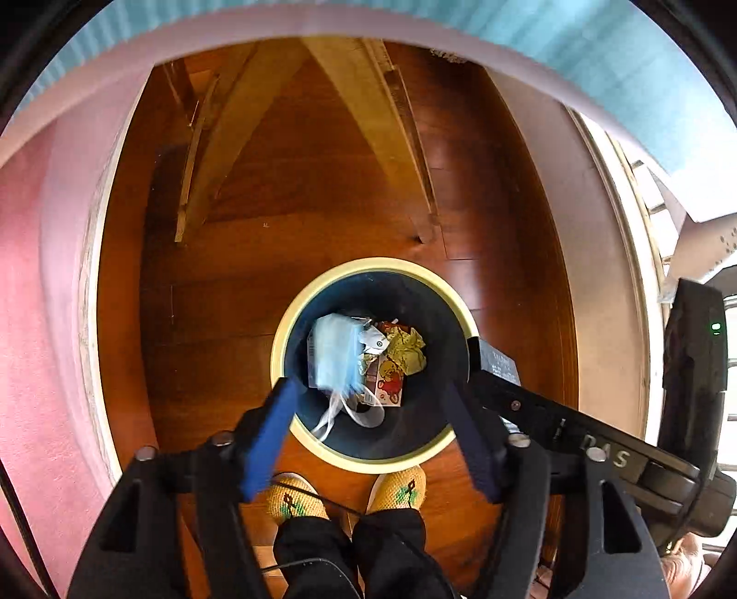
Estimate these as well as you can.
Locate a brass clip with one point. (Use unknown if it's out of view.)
unknown
Where in the image do you see the wooden floor, and how far from the camera (in millimetres)? (Use unknown if it's out of view.)
(258, 295), 493 mm
